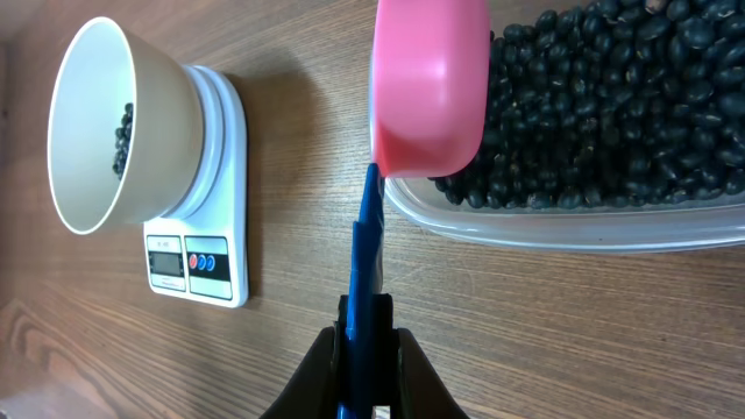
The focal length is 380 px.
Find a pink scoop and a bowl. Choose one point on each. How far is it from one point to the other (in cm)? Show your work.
Pink scoop: at (431, 48), depth ≈ 11.6 cm
Bowl: at (118, 71), depth ≈ 33.7 cm
Gap in the image plane ≈ 25.6 cm
Depth gap = 33.7 - 11.6 = 22.1 cm
Straight-line distance = sqrt(gap in the image plane^2 + depth gap^2) = sqrt(25.6^2 + 22.1^2) = 33.8 cm
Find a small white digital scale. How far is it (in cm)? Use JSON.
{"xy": [194, 238], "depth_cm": 34.2}
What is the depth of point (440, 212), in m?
0.16
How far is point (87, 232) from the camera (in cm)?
28.0
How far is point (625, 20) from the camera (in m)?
0.15
